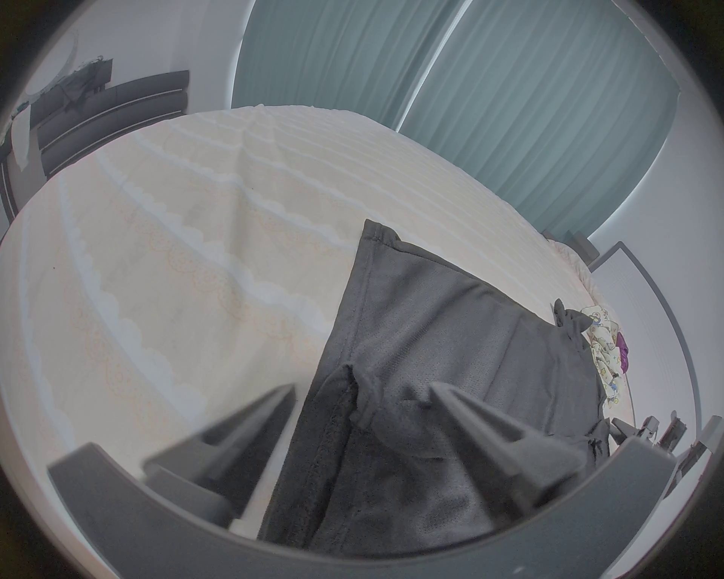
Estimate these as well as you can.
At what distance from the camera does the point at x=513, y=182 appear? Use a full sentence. From the viewpoint of this photo, the point at x=513, y=182 is 106.9 centimeters away.
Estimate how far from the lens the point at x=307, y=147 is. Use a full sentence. From the viewpoint of this photo, the point at x=307, y=147 is 29.0 centimeters away.
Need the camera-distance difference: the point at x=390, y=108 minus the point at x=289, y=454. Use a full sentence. Depth-wise, the point at x=390, y=108 exceeds the point at x=289, y=454 by 94.8 centimeters.
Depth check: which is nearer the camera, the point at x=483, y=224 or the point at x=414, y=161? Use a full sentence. In the depth comparison of the point at x=483, y=224 and the point at x=414, y=161, the closer one is the point at x=483, y=224.
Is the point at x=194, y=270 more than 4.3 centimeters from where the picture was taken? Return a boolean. True
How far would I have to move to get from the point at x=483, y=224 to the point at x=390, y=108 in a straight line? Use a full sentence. Measured point to point, the point at x=483, y=224 and the point at x=390, y=108 are 123.8 centimeters apart.
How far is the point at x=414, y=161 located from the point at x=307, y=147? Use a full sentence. The segment joining the point at x=414, y=161 and the point at x=307, y=147 has a length of 37.0 centimeters.
